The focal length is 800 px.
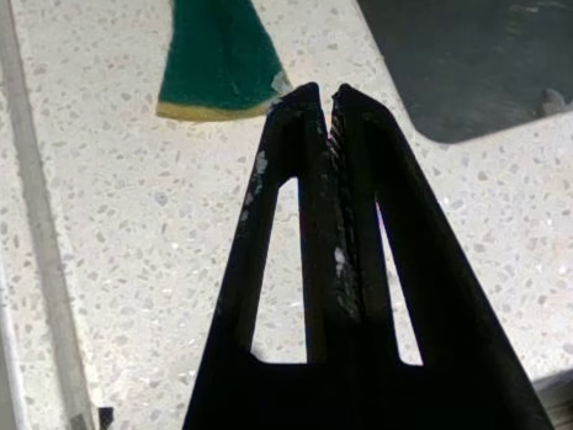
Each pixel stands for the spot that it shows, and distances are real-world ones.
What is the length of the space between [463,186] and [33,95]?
0.600ft

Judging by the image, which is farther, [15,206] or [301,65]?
[301,65]

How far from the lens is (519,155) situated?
335 mm

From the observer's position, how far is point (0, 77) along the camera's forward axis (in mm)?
285

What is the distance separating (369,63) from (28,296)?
0.175 metres

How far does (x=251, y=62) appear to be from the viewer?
332 millimetres

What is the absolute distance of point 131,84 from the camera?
0.338 metres

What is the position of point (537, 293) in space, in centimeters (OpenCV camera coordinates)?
(9.6, 3.0, 31.2)

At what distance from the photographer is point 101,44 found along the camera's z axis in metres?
0.345

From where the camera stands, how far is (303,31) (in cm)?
35.6

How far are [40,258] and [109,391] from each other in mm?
55

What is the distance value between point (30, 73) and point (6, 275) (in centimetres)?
10.5

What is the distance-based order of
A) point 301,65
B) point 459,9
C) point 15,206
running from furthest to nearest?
point 459,9
point 301,65
point 15,206

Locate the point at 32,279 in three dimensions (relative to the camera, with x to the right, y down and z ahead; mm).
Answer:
(-86, 21, 270)

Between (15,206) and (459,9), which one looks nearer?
(15,206)

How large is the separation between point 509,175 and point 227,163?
0.116 m

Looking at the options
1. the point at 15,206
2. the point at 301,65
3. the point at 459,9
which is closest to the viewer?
the point at 15,206

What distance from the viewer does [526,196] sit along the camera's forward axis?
328 millimetres

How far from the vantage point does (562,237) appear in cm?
32.1

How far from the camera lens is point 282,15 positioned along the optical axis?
358 millimetres

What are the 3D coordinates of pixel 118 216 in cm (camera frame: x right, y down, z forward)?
(-6.6, 0.0, 31.6)

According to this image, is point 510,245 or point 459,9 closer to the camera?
point 510,245
